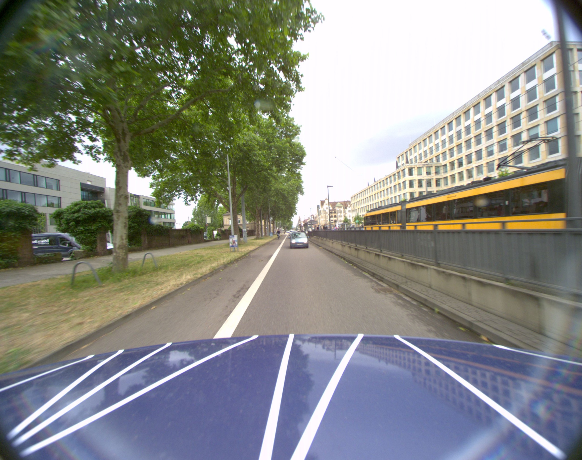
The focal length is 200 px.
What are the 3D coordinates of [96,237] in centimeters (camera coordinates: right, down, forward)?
(-1511, 41, 1581)

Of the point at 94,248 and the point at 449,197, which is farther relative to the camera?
the point at 94,248

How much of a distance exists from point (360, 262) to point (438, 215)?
415 inches

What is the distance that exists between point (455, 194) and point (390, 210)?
8.80 meters

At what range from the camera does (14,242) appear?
36.0 ft

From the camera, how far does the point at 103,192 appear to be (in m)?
56.4

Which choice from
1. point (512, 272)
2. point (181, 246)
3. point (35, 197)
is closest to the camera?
point (512, 272)

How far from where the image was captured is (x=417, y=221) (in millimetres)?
17817

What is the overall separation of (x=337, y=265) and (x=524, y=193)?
33.3 ft

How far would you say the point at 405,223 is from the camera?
1987cm

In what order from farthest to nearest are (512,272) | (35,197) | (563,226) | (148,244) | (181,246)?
(35,197) > (181,246) > (148,244) > (563,226) > (512,272)

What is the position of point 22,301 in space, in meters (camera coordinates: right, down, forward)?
(-7.00, 1.80, 5.31)

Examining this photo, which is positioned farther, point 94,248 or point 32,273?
point 94,248

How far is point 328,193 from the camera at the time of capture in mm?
17300

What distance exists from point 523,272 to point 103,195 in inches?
3060

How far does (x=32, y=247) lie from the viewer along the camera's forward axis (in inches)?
464

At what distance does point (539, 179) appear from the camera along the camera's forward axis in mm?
8985

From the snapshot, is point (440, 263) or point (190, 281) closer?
point (440, 263)

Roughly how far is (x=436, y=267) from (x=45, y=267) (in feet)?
61.6

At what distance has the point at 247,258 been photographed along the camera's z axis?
41.5 ft

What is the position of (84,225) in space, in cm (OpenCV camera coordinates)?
(-1564, -52, 1537)

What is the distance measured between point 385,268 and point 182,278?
7031mm

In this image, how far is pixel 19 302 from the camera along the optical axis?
5.26 metres
